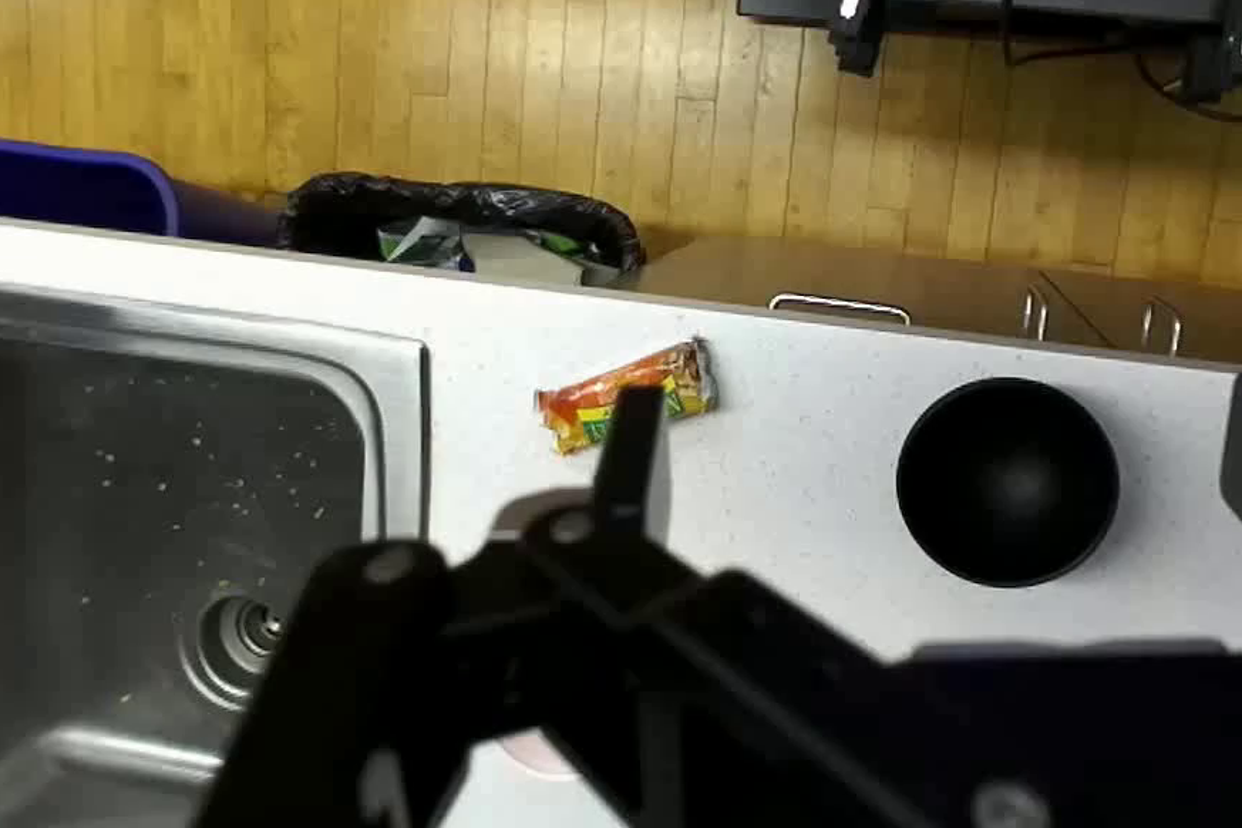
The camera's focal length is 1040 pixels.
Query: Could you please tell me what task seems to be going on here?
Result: Apparently picking up a wrapper
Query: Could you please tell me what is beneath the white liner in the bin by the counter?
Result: The bin's liner is black, not white.
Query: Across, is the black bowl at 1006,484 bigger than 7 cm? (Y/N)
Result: Y.
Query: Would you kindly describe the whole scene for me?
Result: A dark gripper reaches over a white speckled counter where a colorful orange and yellow wrapper lies near a round black bowl. A metal sink with scattered droplets or crumbs is on the left. Beyond the counter are a blue-purple bin, a lined trash bin with rubbish in it, cabinet handles and a wooden floor.
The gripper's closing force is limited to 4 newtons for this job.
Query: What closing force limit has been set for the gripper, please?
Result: 4 newtons
